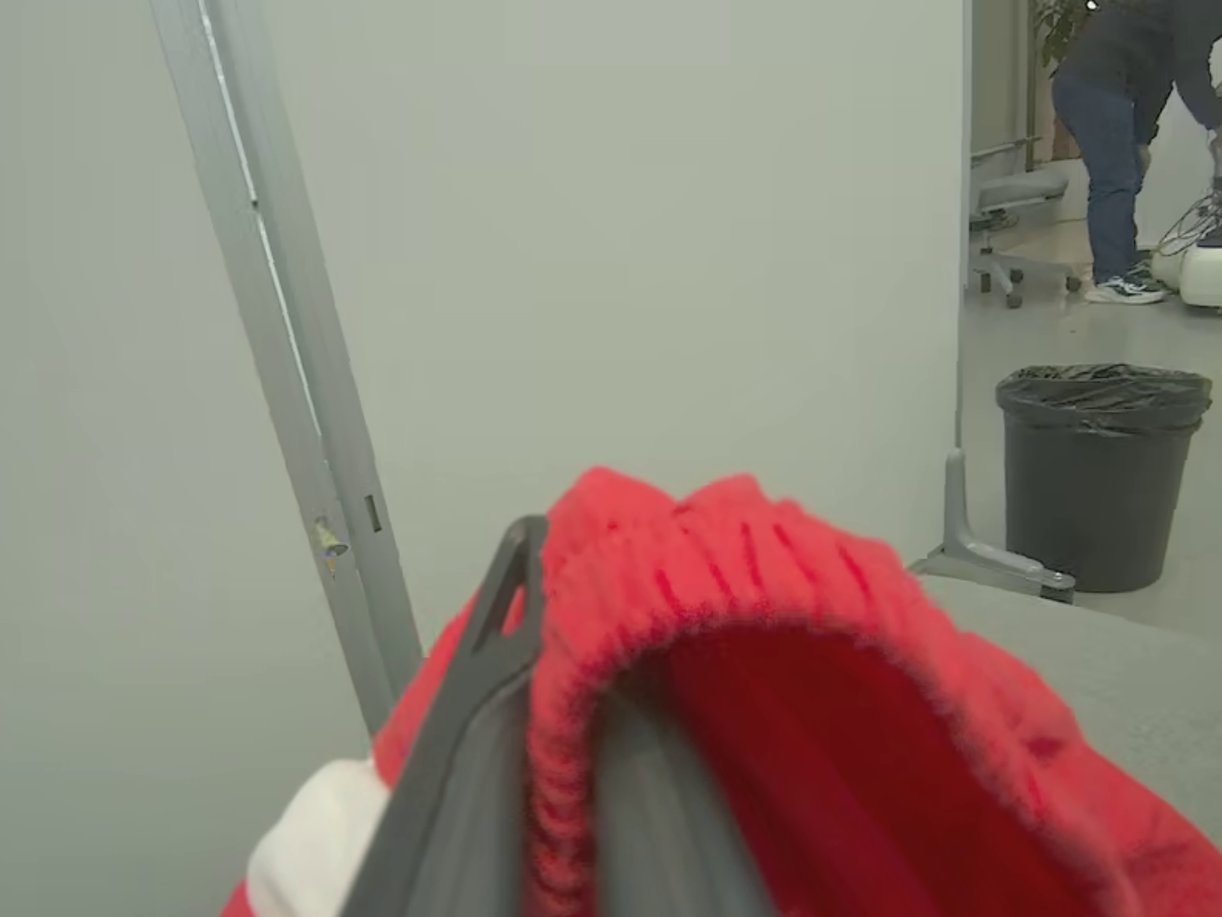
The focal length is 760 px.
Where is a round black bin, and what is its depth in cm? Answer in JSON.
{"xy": [1102, 477], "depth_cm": 111.7}
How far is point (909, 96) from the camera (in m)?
0.98
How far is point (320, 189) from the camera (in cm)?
58.9
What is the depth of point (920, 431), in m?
1.14
